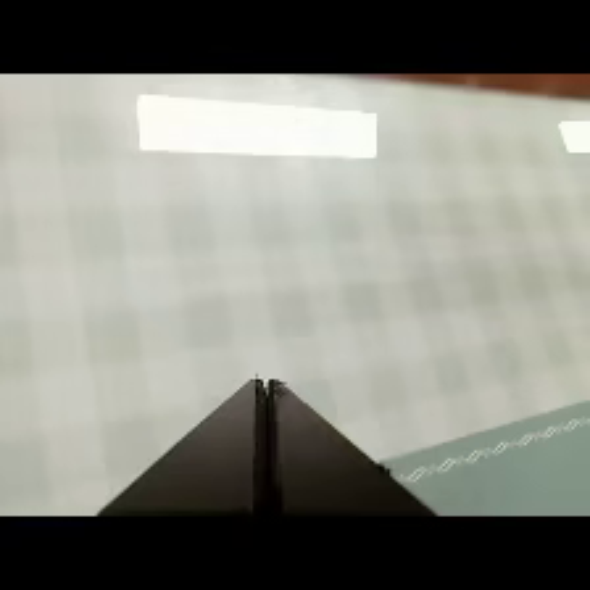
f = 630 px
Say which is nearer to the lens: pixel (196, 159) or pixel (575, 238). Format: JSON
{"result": "pixel (196, 159)"}
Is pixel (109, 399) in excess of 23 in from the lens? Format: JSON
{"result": false}
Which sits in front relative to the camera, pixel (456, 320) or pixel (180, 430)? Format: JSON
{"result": "pixel (180, 430)"}
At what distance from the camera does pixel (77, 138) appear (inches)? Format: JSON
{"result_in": 20.3}
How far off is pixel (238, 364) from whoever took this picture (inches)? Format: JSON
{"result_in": 20.1}
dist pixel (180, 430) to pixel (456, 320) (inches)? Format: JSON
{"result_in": 12.0}
